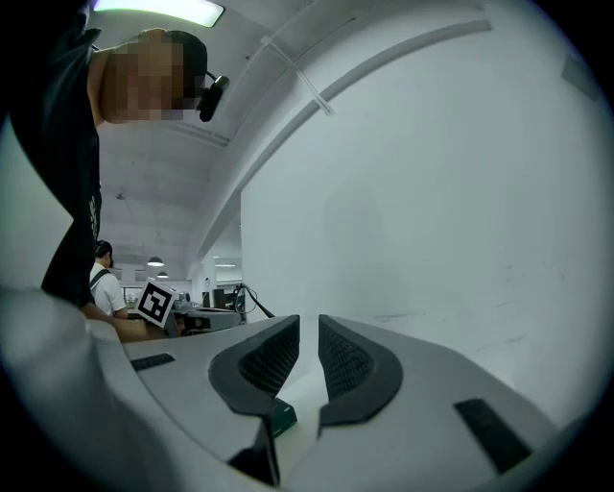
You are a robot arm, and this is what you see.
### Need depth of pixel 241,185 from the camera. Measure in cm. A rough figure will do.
125

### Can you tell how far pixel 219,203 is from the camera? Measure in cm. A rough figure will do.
172

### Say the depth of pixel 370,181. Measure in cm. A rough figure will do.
48

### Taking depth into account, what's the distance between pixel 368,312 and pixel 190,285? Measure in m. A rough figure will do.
7.45

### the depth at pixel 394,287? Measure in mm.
402

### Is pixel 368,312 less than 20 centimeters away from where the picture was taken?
No.

